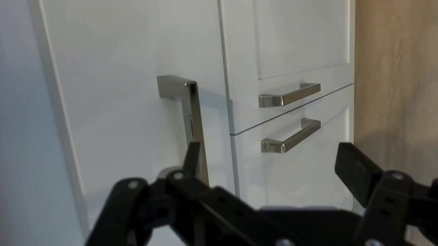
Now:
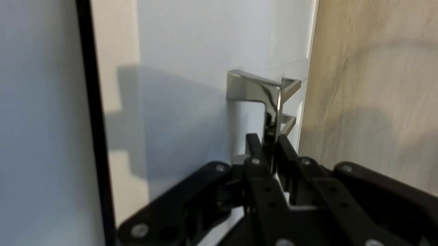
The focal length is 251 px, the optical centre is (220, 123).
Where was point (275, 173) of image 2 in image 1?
moved
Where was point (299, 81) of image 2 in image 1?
[317, 84]
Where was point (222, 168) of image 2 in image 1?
on the gripper
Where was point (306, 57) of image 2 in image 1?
[347, 62]
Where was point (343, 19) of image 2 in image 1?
[390, 17]
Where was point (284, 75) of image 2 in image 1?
[304, 81]
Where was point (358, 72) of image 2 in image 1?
[417, 70]
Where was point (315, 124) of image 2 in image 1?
[373, 133]
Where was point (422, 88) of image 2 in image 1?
out of view
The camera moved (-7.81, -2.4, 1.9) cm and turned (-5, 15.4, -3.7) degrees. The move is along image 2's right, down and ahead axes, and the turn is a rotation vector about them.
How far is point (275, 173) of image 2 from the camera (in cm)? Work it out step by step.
In image 1: it moved, so can't triangulate
Estimated depth ≈ 16.2 cm
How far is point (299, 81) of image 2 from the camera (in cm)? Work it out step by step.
In image 1: (317, 84)
Lens distortion: small
With the camera's turn undone = (317, 84) rotated by (5, -15.4, 3.7) degrees = (249, 68)
Parallax in x = 249 - 299 = -50 px
Pixels from centre = 249 - 220 = 29 px
Depth = (focal length × move right - pixels from centre × move ahead) / parallax = (251 × (-7.81) - 29 × 1.9) / (-50) = (-1960.31 - 55.1) / (-50) = -2015.41 / (-50) = 40.3 cm
